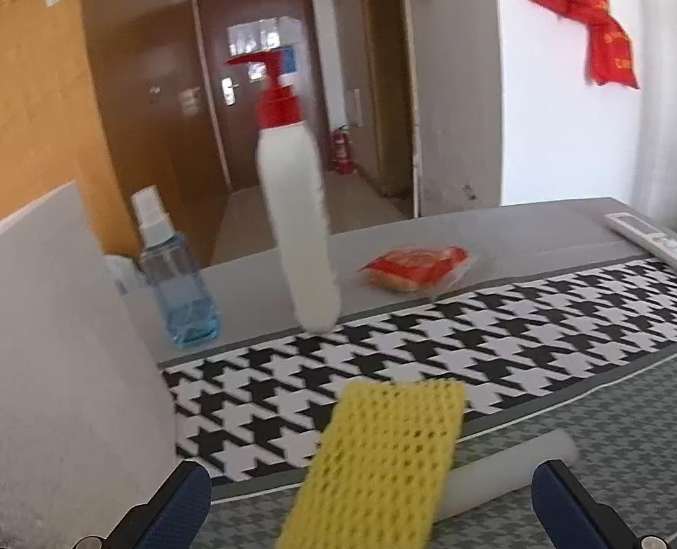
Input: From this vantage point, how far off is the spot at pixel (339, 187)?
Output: 3172 millimetres
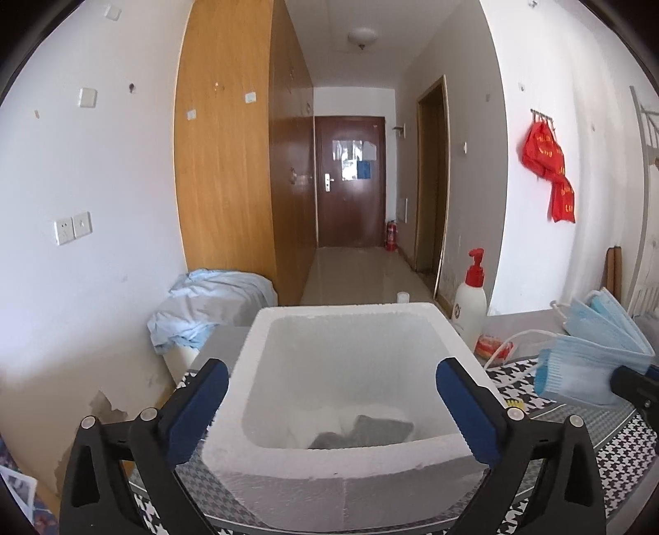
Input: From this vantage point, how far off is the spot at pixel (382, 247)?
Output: 3806 millimetres
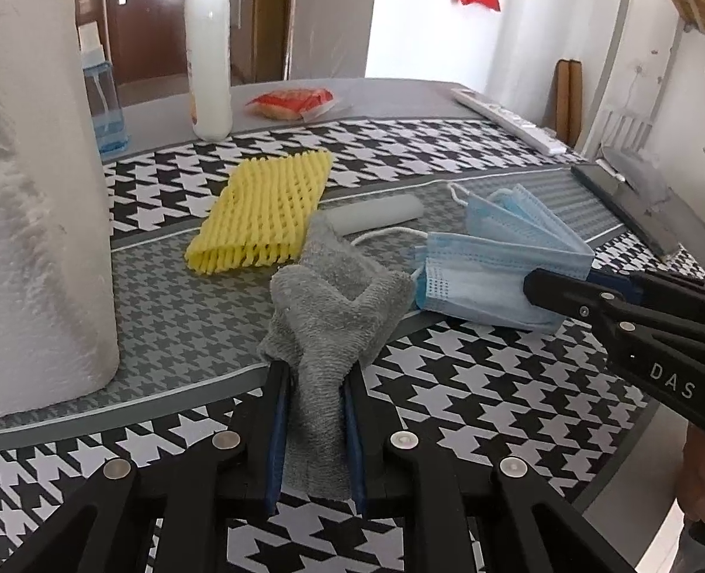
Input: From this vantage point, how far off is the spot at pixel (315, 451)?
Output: 100 millimetres
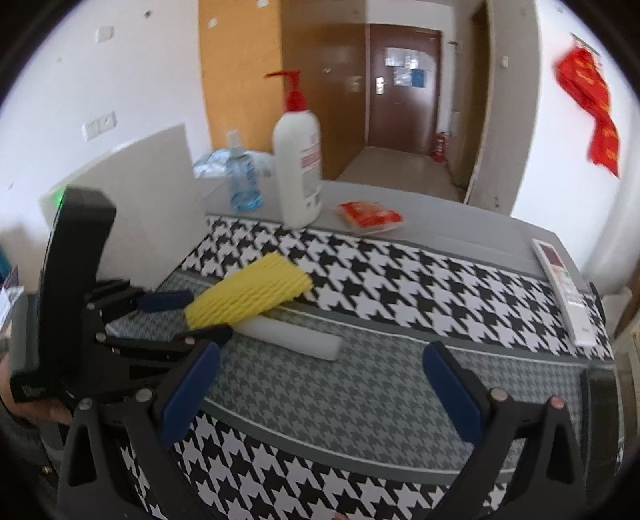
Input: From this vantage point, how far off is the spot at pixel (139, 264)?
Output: 195 millimetres
